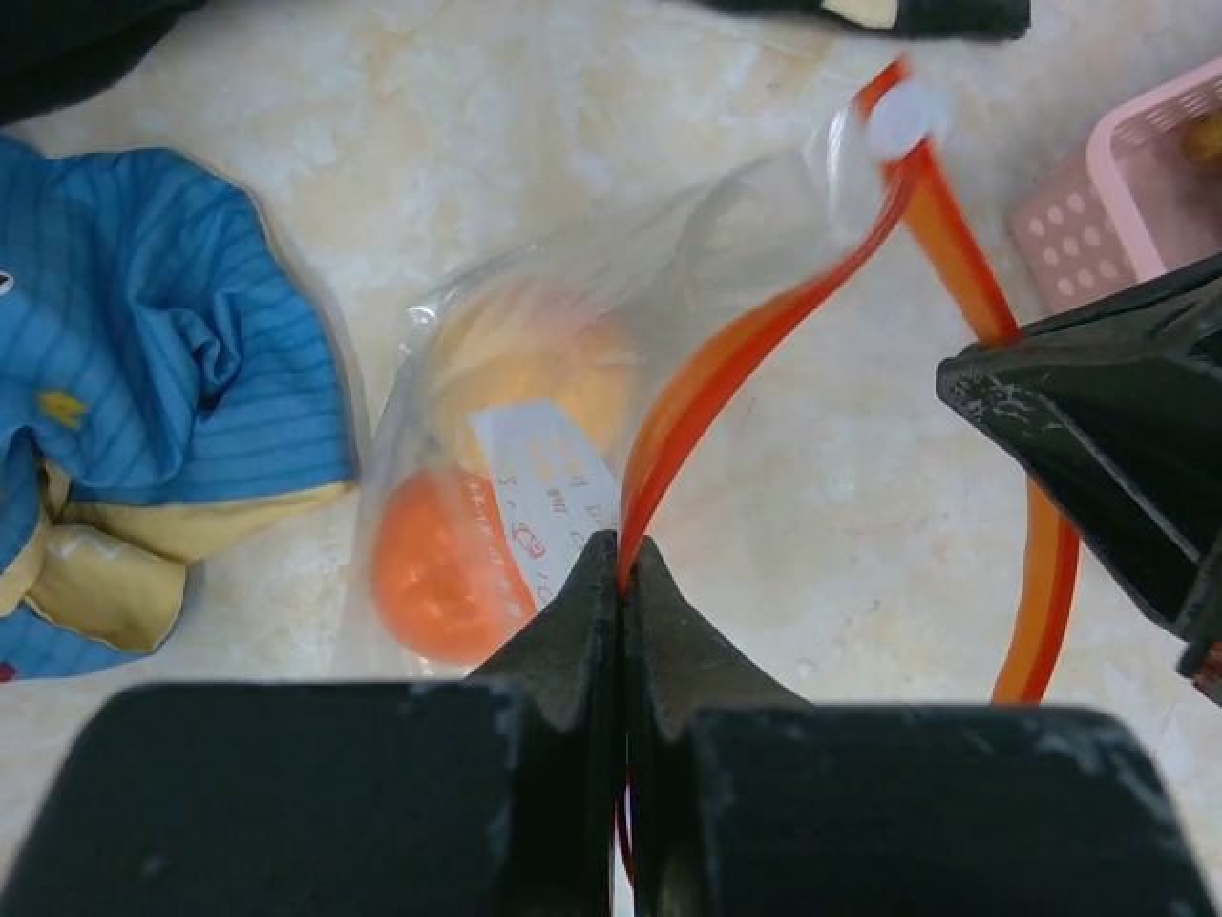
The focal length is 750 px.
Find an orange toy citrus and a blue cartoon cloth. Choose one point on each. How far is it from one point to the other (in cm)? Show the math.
Orange toy citrus: at (451, 597), depth ≈ 32.5 cm
Blue cartoon cloth: at (172, 392), depth ≈ 31.0 cm
Gap across the image ≈ 14.4 cm
Depth gap = 32.5 - 31.0 = 1.5 cm
Straight-line distance = sqrt(gap across the image^2 + depth gap^2) = sqrt(14.4^2 + 1.5^2) = 14.5 cm
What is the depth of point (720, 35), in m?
0.352
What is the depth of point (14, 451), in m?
0.272
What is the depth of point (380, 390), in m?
0.347
